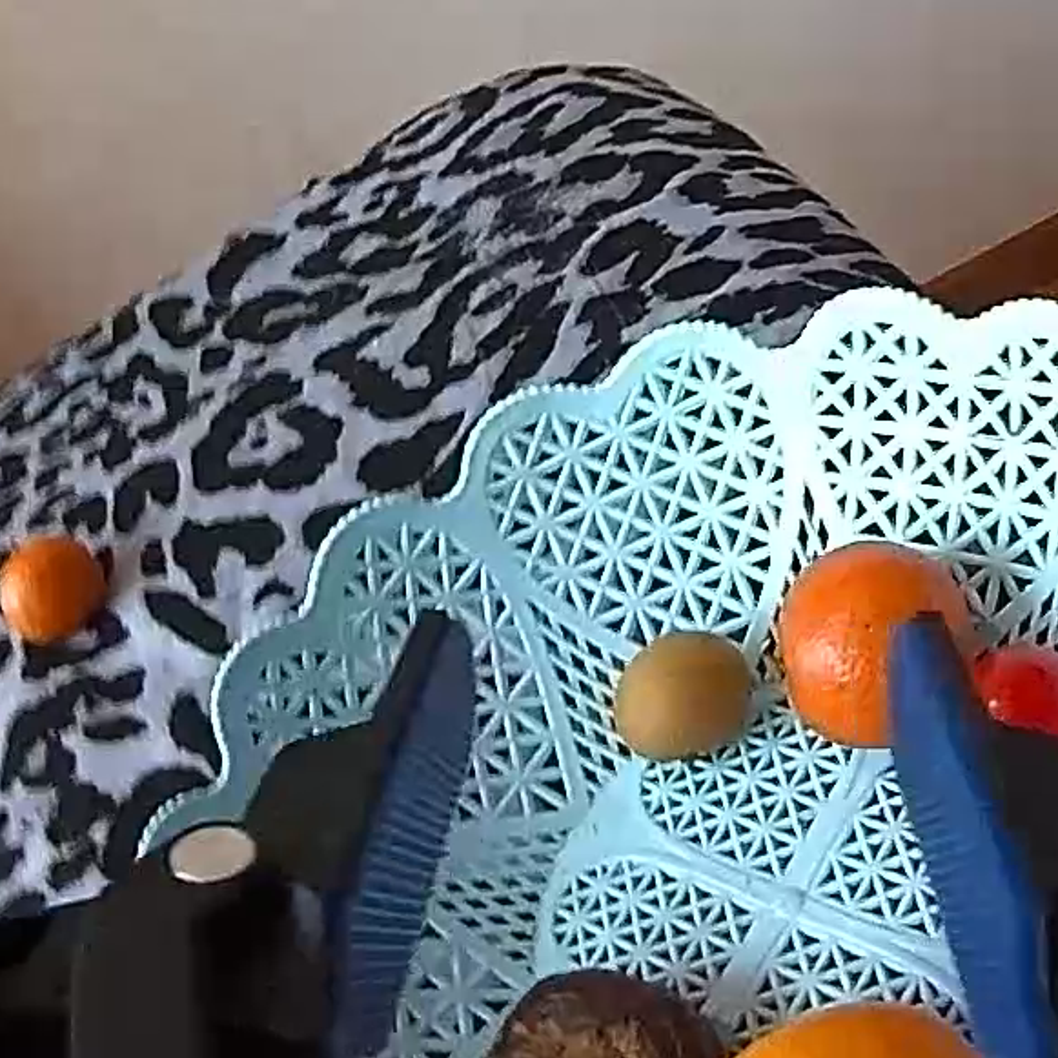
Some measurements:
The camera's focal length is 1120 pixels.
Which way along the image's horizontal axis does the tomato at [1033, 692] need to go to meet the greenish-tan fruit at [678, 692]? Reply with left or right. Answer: left
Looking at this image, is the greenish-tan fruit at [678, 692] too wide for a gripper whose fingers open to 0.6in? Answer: yes
